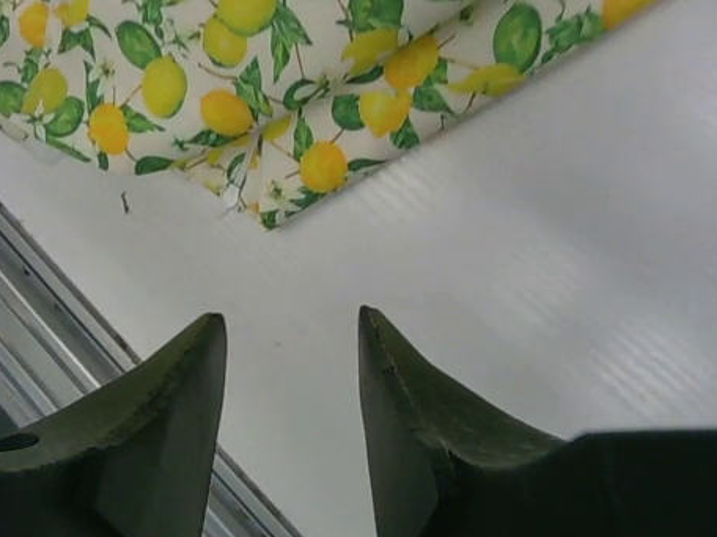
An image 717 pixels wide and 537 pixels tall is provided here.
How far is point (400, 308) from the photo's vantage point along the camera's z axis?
0.276 m

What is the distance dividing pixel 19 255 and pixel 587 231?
33.1 centimetres

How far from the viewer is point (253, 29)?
0.230 m

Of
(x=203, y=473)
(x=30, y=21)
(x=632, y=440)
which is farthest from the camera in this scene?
(x=30, y=21)

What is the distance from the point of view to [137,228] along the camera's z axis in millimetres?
329

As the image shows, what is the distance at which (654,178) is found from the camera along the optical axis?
0.729 ft

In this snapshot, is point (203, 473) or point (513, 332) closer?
point (203, 473)

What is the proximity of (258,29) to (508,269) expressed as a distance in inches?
5.30

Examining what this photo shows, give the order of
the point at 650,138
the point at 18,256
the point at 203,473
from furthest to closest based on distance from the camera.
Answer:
the point at 18,256
the point at 650,138
the point at 203,473

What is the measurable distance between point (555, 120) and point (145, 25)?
0.163 metres

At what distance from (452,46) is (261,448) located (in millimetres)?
221

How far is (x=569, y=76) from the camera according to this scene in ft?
0.735

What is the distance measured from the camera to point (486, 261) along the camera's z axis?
254mm

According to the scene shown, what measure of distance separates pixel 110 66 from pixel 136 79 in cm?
1.5

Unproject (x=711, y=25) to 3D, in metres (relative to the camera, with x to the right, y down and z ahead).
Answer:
(0.114, -0.078, 0.204)

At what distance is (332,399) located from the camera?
30.3 cm

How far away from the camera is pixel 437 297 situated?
267 millimetres

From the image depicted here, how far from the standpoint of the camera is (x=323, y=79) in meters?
0.236

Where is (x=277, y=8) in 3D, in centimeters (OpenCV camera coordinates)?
(-3.0, -9.6, 22.4)

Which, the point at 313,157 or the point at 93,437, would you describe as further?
the point at 313,157

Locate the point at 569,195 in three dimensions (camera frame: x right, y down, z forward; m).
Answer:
(0.078, -0.027, 0.235)

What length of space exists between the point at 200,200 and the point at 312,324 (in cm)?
8.4

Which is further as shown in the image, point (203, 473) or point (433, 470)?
point (203, 473)
